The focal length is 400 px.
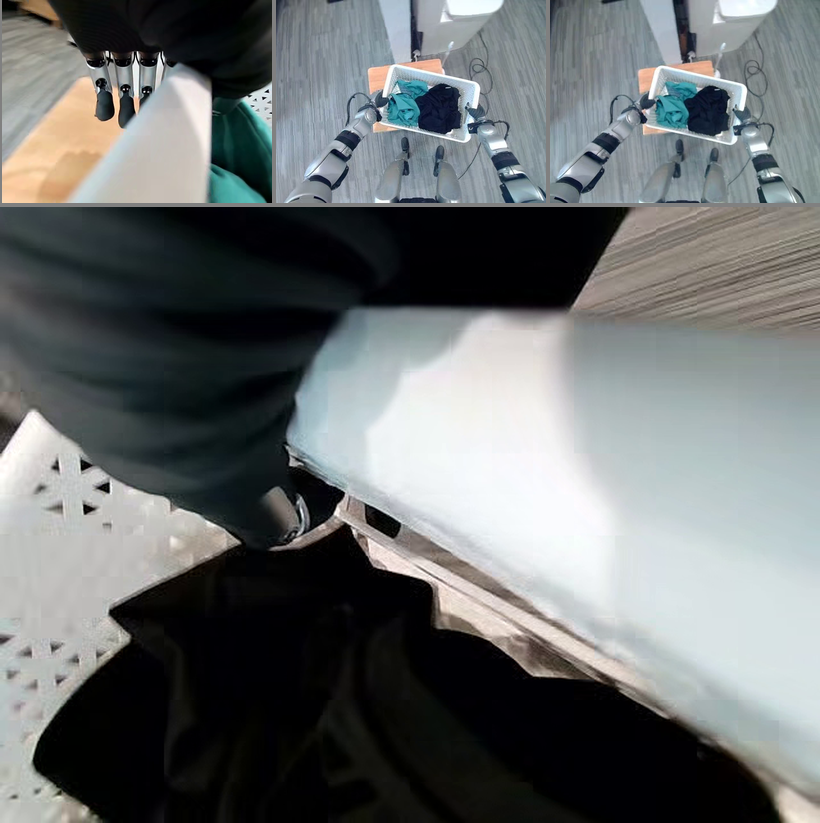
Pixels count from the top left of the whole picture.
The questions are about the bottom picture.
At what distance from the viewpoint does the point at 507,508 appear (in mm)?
73

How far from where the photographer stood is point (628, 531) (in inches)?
2.41

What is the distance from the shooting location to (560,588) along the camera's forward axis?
72 millimetres

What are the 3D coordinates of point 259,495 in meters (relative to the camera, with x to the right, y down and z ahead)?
(-0.032, -0.010, 0.099)

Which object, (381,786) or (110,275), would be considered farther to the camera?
(381,786)

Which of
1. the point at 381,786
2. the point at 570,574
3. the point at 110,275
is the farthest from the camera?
the point at 381,786

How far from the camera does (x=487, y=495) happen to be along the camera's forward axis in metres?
0.074

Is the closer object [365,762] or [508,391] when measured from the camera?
[508,391]

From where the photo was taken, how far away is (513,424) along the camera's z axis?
67mm

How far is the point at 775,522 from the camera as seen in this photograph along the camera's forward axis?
4.8cm

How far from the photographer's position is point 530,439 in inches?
2.60

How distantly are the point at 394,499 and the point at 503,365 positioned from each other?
0.116 ft

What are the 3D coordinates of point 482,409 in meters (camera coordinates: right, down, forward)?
(0.016, -0.021, 0.069)

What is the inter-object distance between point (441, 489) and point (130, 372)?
0.180 ft

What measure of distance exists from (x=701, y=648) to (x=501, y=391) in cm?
5.0

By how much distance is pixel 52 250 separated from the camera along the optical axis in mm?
46
